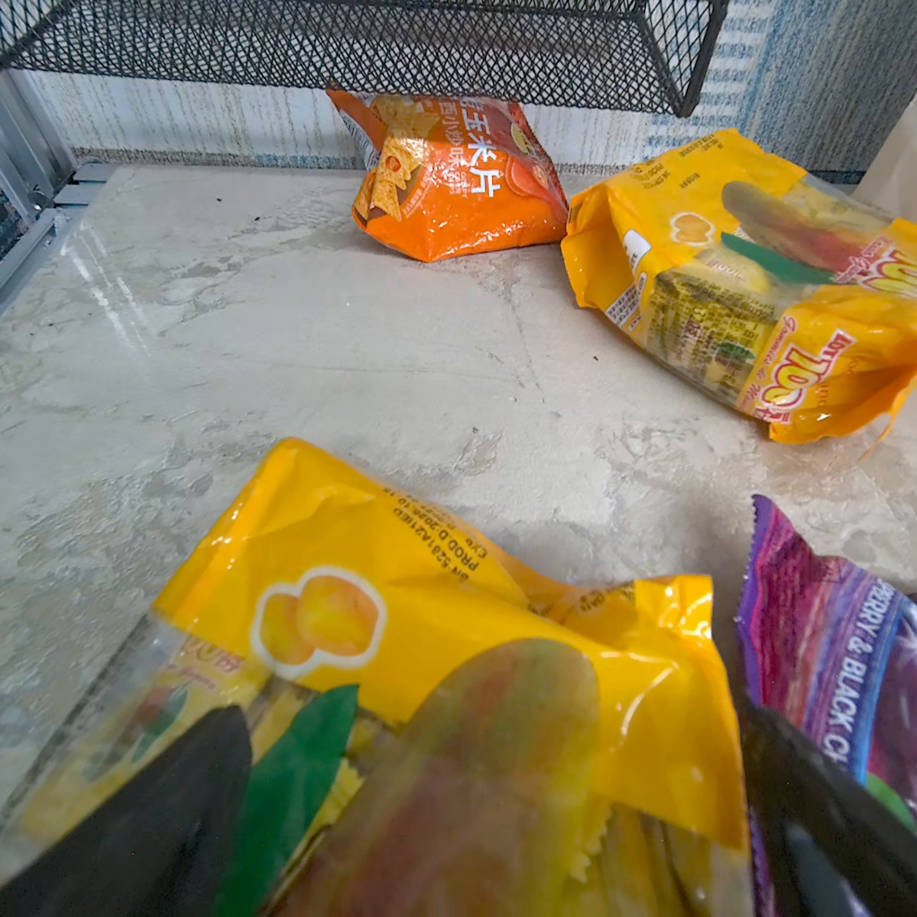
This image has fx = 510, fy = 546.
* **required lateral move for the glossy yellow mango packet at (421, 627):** left
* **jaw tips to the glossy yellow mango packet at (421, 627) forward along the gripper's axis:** 0.021 m
